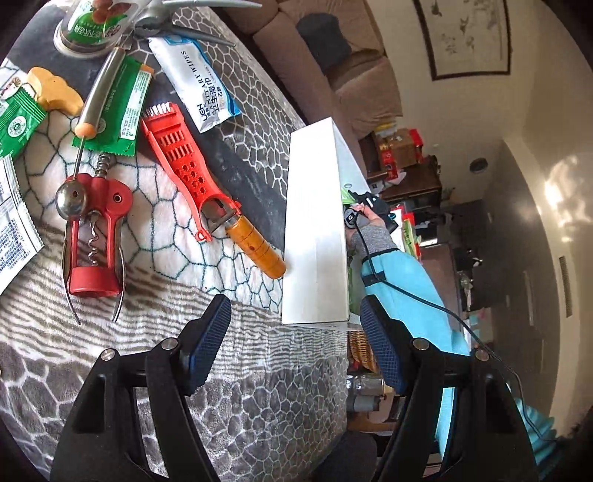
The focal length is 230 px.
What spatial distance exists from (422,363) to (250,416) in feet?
0.81

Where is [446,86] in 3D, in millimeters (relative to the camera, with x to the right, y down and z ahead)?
(1388, -1391, 1389)

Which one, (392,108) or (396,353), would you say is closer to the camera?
(396,353)

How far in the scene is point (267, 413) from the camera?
0.775ft

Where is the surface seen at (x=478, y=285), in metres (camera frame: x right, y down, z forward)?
(2.930, 0.735, 2.712)

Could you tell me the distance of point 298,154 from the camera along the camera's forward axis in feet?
1.43

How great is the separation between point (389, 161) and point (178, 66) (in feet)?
7.39

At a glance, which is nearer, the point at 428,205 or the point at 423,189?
the point at 423,189

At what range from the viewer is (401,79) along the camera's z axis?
1441 millimetres

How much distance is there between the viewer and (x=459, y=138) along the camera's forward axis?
193.7cm

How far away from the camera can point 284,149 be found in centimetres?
43.4

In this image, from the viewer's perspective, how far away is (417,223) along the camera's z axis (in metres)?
2.94

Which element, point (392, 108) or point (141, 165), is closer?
point (141, 165)

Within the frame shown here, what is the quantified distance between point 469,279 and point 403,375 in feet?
8.08

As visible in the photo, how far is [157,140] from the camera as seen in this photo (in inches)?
6.84

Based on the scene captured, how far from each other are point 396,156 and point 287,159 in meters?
2.06

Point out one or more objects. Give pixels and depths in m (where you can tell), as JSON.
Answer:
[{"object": "metal scoop", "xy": [88, 115]}, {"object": "wipes pack", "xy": [200, 88], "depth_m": 0.207}, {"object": "green sachet", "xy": [122, 107], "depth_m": 0.133}, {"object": "orange handle", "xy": [255, 246], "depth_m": 0.259}, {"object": "can", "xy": [93, 26]}, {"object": "red corkscrew", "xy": [94, 237]}]

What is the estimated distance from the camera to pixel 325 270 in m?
0.31
